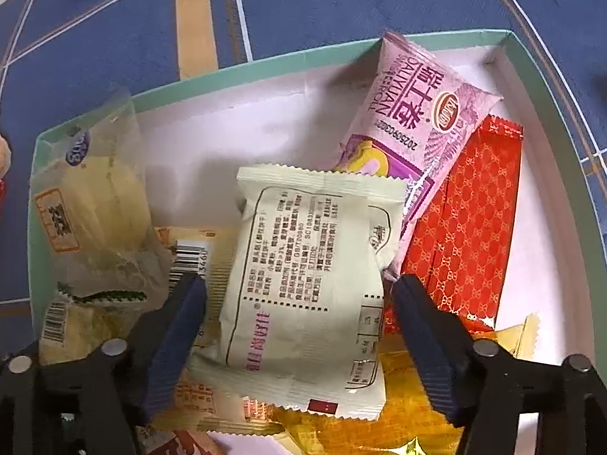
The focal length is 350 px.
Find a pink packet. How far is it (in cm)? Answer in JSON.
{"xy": [419, 121], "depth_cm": 13.1}
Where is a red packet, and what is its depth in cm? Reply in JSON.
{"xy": [466, 217], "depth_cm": 14.7}
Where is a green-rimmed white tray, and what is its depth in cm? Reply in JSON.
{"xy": [551, 104], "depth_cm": 14.2}
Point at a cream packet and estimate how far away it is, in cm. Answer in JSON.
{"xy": [312, 274], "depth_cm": 10.6}
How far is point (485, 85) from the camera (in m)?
0.18
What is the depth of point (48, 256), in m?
0.15
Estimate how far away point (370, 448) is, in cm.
9.6
